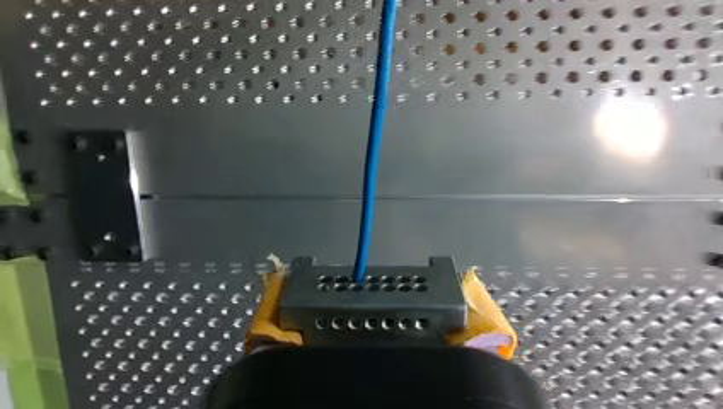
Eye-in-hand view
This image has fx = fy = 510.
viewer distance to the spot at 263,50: 0.351 metres.
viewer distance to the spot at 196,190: 0.378 metres.
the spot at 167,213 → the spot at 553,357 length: 0.306 metres.
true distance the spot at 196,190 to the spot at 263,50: 0.112 metres.
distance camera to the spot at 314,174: 0.368 metres.
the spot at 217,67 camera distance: 0.356 metres.
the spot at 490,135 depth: 0.350 metres.
